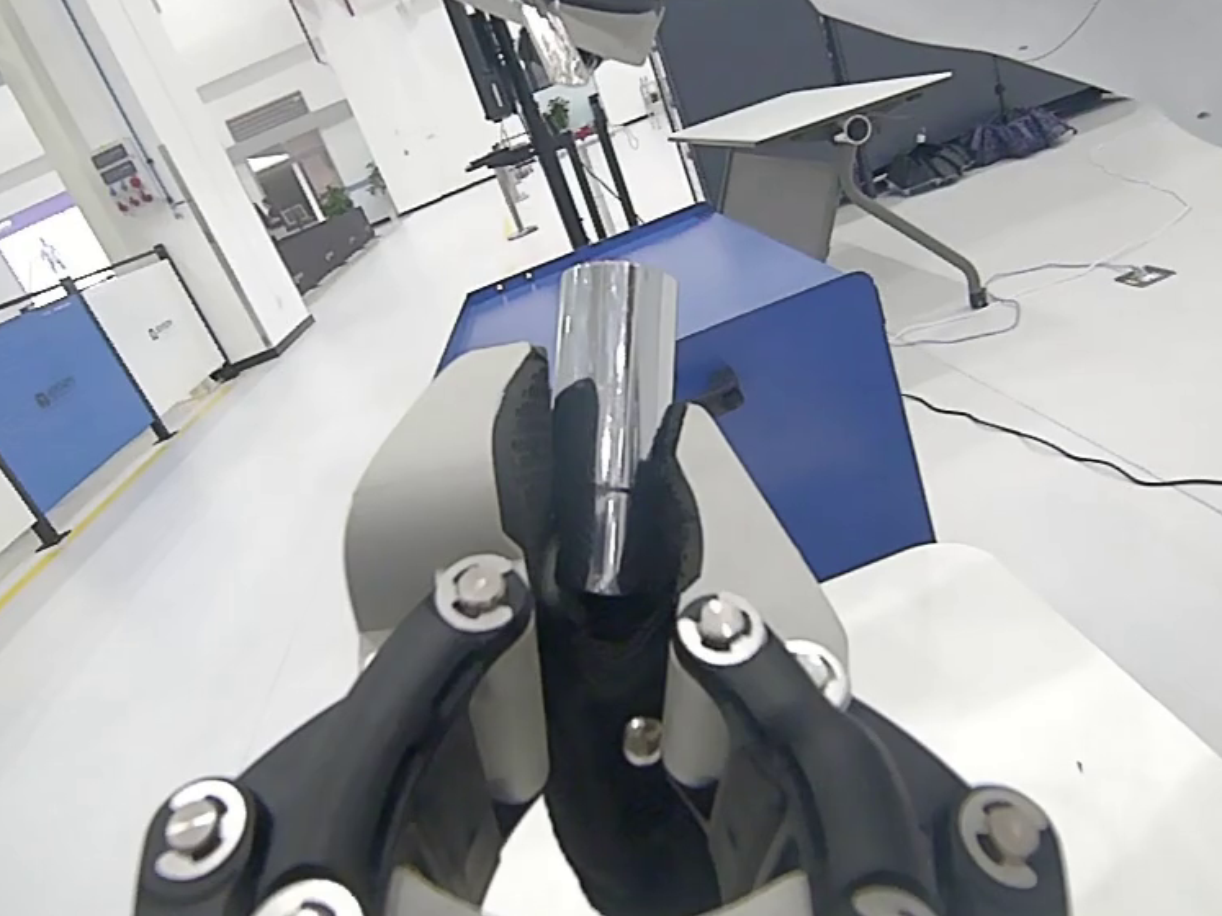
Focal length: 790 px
Question: Give the true size of the chrome cylinder along its longest axis. (in cm) Answer in JSON.
Answer: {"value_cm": 5.2}

Question: Determine the physical width of the chrome cylinder. (in cm) Answer in JSON.
Answer: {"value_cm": 1.6}

Question: In three-dimensional space, how far apart are the blue cabinet seen at (753,368) and the chrome cylinder seen at (611,414)? (in cm) Answer in JSON.
Answer: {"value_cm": 53.6}

Question: Can you tell me whether the chrome cylinder or the blue cabinet is closer to the camera? Answer in JSON.
Answer: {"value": "chrome cylinder"}

